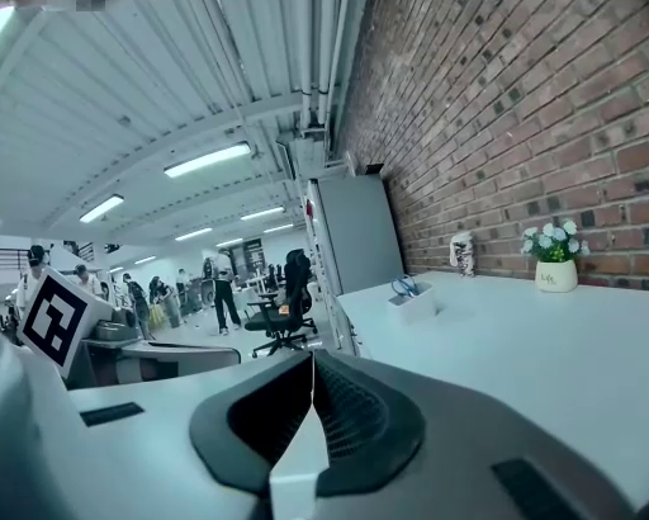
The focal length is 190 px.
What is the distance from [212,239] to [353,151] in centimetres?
324.9

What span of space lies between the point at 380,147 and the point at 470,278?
1125mm

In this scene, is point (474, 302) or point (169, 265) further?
point (169, 265)

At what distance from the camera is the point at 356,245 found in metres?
1.317

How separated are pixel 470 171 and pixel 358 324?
0.743 m

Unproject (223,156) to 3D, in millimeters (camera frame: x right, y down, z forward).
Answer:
(-1229, -1275, 2014)

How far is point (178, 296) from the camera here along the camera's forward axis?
3544 millimetres

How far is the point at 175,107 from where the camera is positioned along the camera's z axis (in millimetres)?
1381

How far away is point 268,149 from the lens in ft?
8.865

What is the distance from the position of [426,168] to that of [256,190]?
11.440ft

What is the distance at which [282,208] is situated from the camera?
3.715 meters

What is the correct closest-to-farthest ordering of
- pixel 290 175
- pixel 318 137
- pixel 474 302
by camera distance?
pixel 474 302, pixel 318 137, pixel 290 175

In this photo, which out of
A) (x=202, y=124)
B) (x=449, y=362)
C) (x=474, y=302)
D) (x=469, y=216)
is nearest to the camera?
(x=449, y=362)

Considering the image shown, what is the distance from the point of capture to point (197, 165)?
77.67 inches

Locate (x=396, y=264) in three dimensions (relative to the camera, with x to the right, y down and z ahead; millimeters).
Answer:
(516, 33, 1344)

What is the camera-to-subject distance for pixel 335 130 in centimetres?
227.9

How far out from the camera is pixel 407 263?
1399mm

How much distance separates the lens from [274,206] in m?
3.695

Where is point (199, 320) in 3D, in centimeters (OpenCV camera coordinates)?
(-261.7, 128.1, 349.9)

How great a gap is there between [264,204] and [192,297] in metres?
2.511

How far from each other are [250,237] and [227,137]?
1.954 meters

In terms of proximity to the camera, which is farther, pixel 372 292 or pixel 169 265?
pixel 169 265

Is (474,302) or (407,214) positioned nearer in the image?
(474,302)
